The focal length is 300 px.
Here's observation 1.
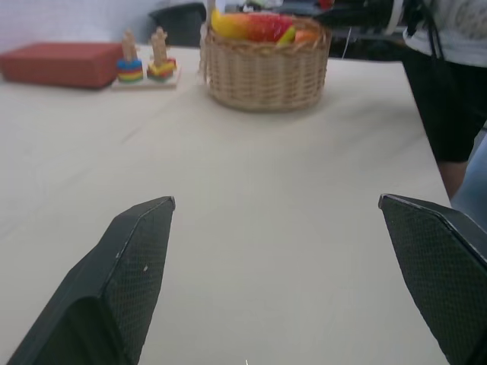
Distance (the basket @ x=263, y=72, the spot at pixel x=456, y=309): 394 mm
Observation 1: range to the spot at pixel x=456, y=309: 65 mm
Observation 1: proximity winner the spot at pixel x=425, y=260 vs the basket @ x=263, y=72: The spot at pixel x=425, y=260
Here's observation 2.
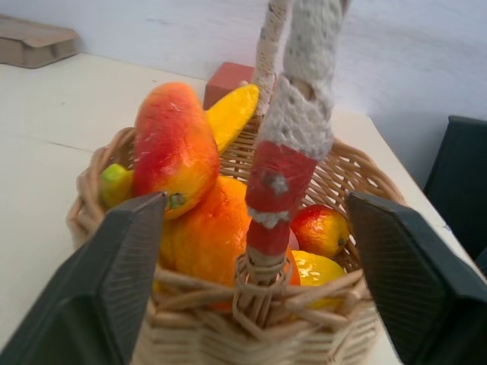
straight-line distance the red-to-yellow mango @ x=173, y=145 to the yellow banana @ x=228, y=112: 86 mm
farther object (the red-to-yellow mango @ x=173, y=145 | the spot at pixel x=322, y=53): The red-to-yellow mango @ x=173, y=145
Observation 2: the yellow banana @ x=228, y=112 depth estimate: 233 mm
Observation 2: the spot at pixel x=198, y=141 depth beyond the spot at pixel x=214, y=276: 28 mm
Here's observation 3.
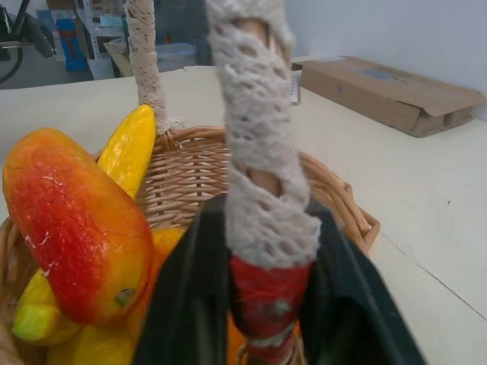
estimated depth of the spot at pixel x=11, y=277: 150 mm
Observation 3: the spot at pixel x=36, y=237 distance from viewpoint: 127 mm
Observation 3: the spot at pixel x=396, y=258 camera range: 258 mm
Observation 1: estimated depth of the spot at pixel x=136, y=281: 69 mm
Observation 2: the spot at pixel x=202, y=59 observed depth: 667 mm
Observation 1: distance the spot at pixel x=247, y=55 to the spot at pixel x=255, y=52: 11 mm
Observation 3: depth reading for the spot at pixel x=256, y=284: 61 mm
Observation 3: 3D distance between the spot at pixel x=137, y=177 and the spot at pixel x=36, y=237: 80 mm
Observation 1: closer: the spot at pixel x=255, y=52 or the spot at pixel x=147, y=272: The spot at pixel x=147, y=272
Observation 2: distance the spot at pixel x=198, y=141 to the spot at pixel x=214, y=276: 72 mm
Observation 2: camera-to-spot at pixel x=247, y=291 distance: 100 mm
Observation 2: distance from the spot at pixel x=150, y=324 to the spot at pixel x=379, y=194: 172 mm
